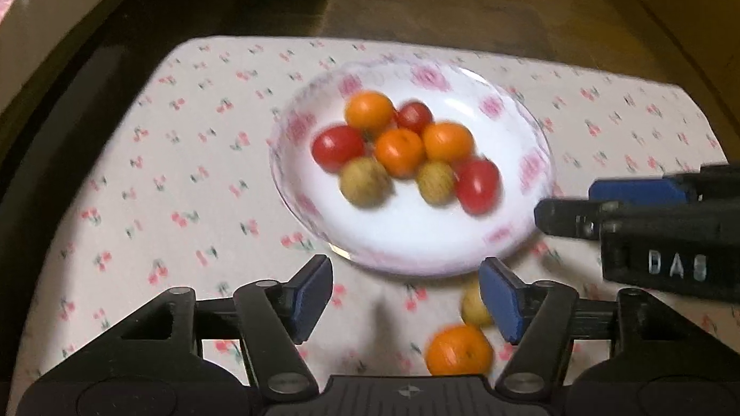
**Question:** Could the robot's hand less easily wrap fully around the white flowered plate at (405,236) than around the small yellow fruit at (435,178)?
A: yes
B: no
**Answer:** A

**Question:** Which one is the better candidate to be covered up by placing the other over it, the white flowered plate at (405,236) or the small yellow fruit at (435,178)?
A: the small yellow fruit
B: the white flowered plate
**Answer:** A

